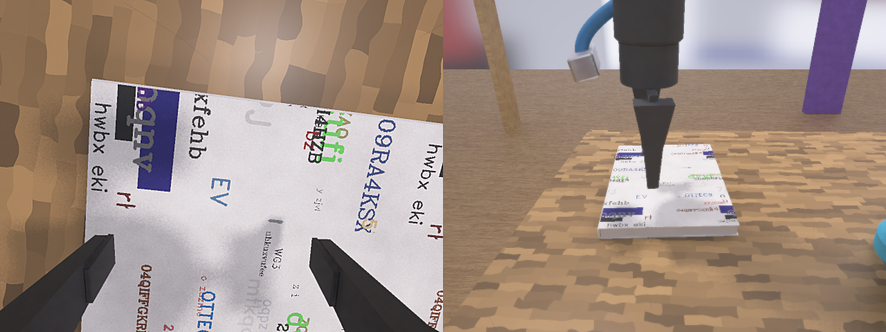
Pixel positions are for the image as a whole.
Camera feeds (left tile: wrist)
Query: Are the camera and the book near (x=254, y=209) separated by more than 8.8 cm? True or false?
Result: True
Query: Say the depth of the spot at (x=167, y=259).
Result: 17.1 cm
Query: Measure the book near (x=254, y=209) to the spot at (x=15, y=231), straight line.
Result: 13.0 cm
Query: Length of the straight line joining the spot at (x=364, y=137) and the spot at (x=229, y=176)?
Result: 6.9 cm
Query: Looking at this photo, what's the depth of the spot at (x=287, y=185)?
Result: 16.6 cm
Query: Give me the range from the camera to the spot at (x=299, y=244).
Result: 17.3 cm
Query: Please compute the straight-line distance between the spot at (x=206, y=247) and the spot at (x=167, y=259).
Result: 2.1 cm
